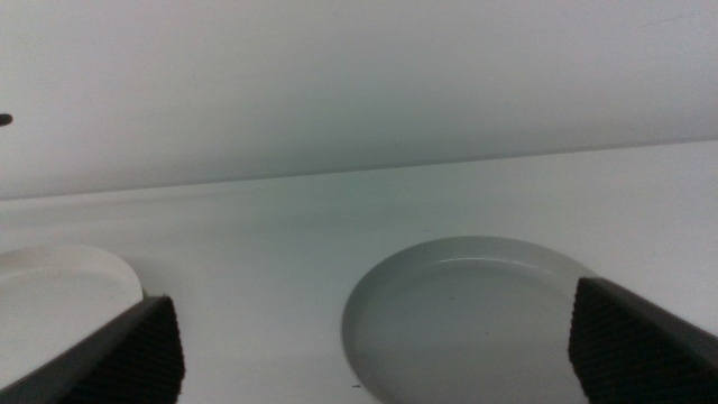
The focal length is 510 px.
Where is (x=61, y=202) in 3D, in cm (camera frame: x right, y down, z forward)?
(-34.1, -0.2, 59.8)

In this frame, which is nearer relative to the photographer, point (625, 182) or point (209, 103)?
point (625, 182)

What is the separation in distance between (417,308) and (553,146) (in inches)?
14.36

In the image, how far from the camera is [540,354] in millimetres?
332

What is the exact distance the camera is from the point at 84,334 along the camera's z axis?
0.386 metres

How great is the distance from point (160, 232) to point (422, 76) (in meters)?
0.340

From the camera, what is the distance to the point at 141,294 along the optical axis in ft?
1.361

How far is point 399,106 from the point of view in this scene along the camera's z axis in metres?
0.616

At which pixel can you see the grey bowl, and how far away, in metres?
(471,309), 0.375 metres

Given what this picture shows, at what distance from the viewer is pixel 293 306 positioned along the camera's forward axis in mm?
396

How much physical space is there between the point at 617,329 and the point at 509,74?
53.6 cm

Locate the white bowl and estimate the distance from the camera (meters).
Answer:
[56,294], 0.433 meters

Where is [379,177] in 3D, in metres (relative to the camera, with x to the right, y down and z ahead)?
(0.033, -0.031, 0.590)

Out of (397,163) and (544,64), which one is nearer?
(544,64)

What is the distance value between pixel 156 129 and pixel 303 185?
0.677 ft

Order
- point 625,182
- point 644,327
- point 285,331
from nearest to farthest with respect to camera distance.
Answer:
point 644,327, point 285,331, point 625,182

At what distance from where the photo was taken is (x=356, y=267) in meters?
0.434

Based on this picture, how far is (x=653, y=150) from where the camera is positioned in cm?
58.4

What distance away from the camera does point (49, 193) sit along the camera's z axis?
68.1 centimetres
